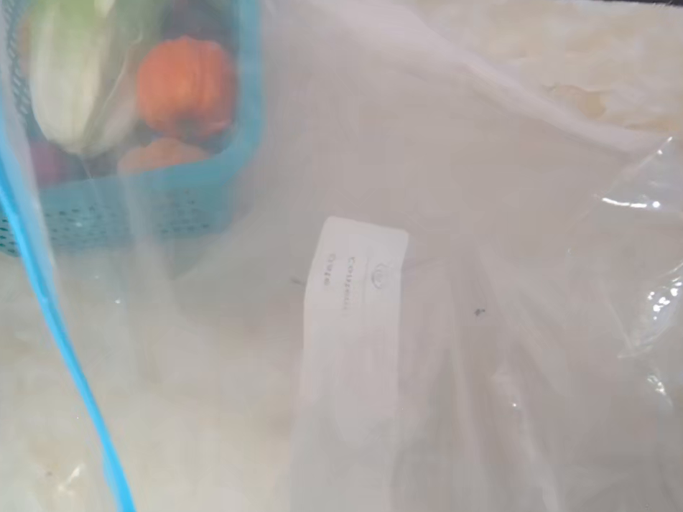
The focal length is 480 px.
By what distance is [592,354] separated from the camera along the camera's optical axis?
0.321 metres

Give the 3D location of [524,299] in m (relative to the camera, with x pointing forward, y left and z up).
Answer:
(0.336, -0.104, -0.026)

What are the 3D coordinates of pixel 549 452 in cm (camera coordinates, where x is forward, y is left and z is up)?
(29.3, -10.5, -10.0)

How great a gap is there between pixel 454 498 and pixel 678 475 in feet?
0.345

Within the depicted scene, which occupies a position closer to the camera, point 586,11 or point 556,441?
point 556,441

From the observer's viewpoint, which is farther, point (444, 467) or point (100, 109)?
point (100, 109)

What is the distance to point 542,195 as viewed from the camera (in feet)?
1.224

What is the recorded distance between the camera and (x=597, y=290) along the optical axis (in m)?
0.340

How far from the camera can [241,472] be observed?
0.277 meters

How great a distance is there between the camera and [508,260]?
35.0 cm

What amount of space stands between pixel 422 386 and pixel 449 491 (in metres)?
0.055

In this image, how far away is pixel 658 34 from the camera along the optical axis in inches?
17.37

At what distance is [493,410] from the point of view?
30.2cm

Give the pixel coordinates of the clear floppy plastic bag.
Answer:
(501,337)

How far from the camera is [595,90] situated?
417 mm

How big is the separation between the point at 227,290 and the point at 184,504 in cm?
13.6

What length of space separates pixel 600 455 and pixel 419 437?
87 millimetres

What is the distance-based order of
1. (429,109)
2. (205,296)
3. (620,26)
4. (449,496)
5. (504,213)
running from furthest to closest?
(620,26), (429,109), (504,213), (205,296), (449,496)
